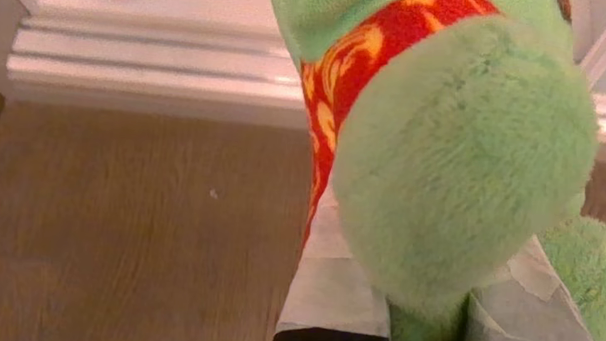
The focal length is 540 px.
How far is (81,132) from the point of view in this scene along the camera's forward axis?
79.7 cm

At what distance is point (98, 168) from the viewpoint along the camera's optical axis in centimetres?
77.4

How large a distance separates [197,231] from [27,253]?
219 millimetres

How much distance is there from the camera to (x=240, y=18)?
0.752 metres

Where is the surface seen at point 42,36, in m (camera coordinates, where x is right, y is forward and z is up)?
(-0.350, 0.773, 0.182)

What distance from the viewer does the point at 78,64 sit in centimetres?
75.7

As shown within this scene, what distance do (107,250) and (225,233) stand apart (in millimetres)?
152

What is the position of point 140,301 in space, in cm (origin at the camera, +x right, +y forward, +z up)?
(-20.2, 70.2, -16.6)

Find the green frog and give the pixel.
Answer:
(443,129)

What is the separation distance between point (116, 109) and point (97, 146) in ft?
0.197

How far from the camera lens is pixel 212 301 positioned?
69.5 centimetres

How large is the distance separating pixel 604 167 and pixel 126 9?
0.702 meters

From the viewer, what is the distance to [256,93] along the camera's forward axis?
72.3cm

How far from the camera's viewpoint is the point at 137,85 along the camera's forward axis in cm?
74.7

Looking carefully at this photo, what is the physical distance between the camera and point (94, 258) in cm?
72.6

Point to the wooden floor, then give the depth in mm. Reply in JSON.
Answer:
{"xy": [33, 279], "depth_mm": 722}
